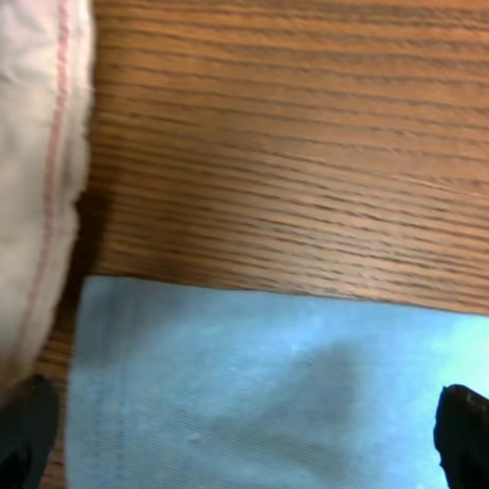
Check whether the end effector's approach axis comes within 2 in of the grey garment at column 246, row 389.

yes

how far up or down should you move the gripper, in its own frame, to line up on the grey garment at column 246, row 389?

down 1.0 in

